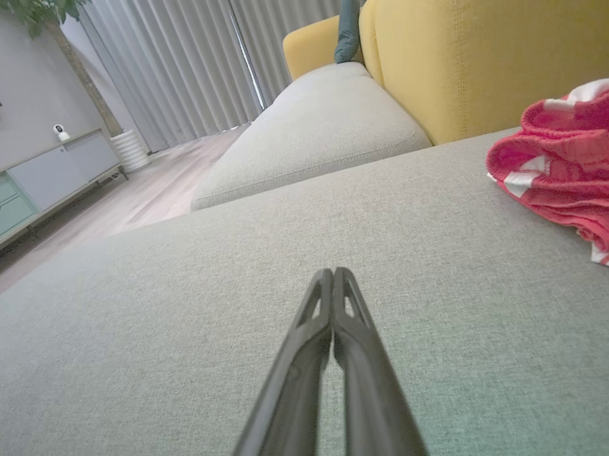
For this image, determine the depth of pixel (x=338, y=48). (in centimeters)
About 226.4cm.
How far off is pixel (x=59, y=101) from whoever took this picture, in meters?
About 2.993m.
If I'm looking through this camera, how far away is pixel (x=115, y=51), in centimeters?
About 362.1cm.
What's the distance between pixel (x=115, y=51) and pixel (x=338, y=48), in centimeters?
About 272.9cm.
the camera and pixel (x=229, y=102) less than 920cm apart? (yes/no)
Yes.
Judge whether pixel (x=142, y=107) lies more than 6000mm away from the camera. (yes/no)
No.
